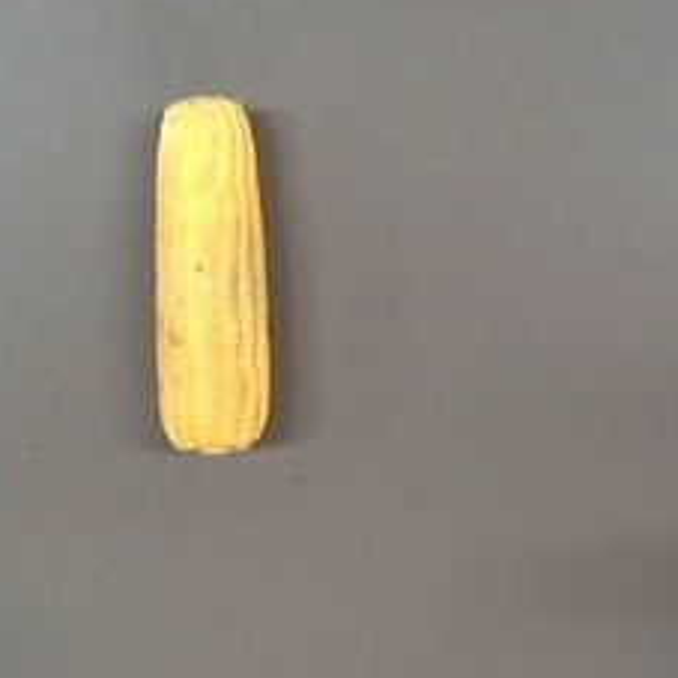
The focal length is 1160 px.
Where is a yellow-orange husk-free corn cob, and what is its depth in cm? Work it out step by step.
Location: (213, 306)
Opposite edges: (212, 97), (212, 452)
Apparent size = 452 - 97 = 355 px
True size ~ 15.4 cm
Distance = focal length * true size / apparent size = 1160 * 15.4 / 355 = 50.3 cm
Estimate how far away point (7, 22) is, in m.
0.512
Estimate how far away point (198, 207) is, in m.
0.490
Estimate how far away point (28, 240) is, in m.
0.535
